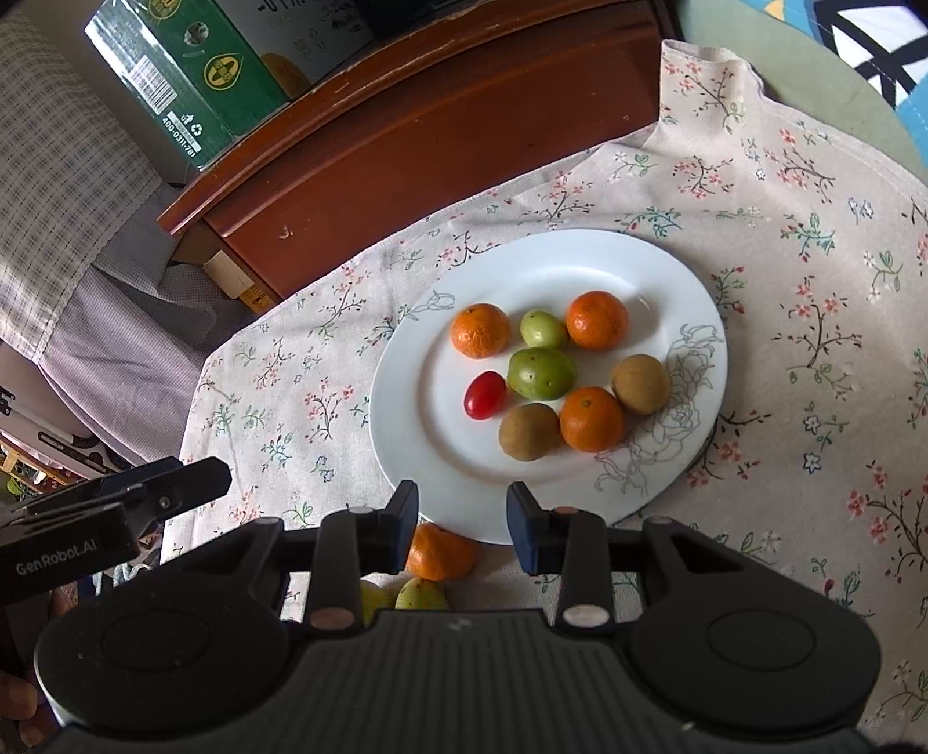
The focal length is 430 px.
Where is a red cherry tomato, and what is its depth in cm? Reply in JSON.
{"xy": [485, 395], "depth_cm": 22.1}
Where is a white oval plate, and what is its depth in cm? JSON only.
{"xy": [441, 464], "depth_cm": 22.2}
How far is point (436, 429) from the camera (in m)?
0.242
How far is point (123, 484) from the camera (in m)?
0.168
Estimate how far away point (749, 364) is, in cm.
18.0
